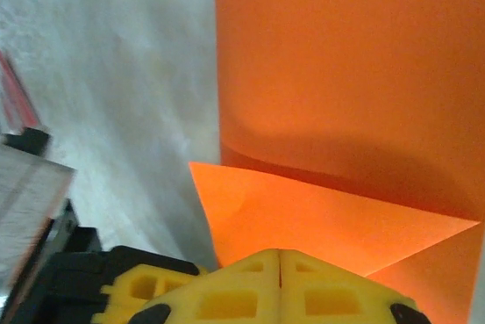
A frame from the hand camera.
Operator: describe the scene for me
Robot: A wrist camera is looking down at a pale grey surface with an orange, partly folded sheet on the right. Yellow gripper fingers show at the bottom edge, with black parts beside them. Some blurry items, including something pale and flat, sit at the left edge.
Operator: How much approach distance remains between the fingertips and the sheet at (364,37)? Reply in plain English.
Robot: Roughly 1.0 inches ahead of the tips.
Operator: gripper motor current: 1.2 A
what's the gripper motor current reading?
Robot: 1.2 A
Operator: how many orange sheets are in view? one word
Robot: One
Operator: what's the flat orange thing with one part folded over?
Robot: It looks like a sheet of orange paper with a corner or flap folded over.
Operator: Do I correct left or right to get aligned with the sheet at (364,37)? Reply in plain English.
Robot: Right!
